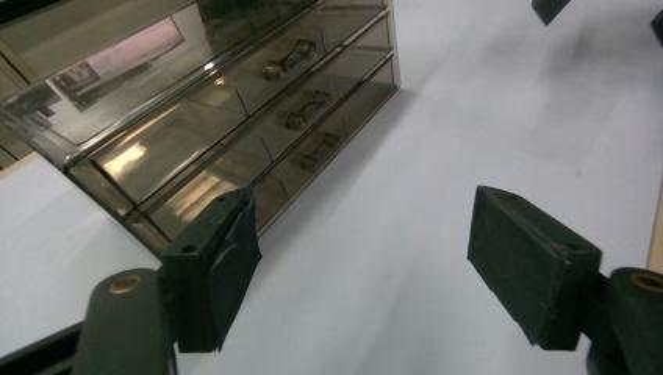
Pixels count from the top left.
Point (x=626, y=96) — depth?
0.238 meters
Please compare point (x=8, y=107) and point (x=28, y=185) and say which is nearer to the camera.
point (x=8, y=107)
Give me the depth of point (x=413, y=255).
0.188 meters
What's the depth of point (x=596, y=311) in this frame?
0.065 meters
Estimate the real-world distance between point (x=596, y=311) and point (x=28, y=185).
0.431 meters
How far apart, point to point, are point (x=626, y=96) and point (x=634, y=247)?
0.133 meters
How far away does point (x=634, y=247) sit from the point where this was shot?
0.166 meters
